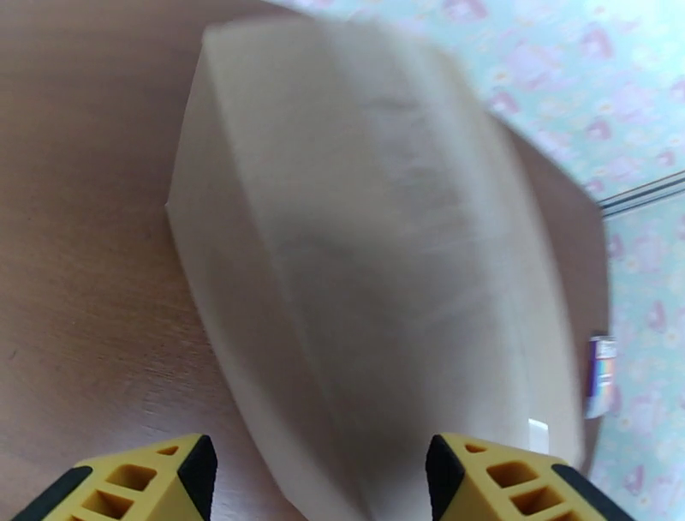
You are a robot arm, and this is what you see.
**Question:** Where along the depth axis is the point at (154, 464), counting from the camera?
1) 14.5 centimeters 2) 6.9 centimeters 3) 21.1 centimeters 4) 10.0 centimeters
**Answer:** 2) 6.9 centimeters

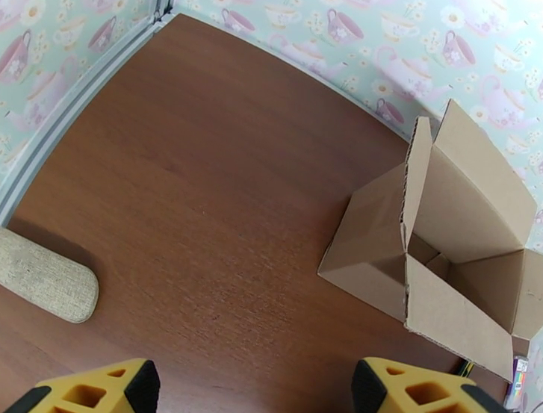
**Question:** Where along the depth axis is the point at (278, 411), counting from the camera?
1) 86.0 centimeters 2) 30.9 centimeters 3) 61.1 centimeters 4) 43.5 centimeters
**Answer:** 2) 30.9 centimeters

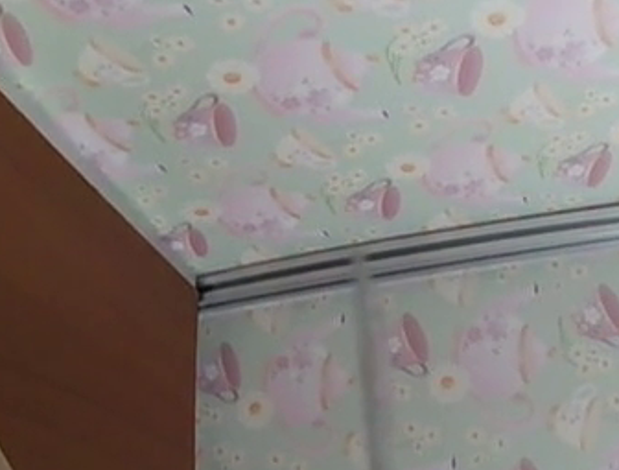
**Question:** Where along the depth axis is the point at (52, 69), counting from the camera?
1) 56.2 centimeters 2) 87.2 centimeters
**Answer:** 1) 56.2 centimeters

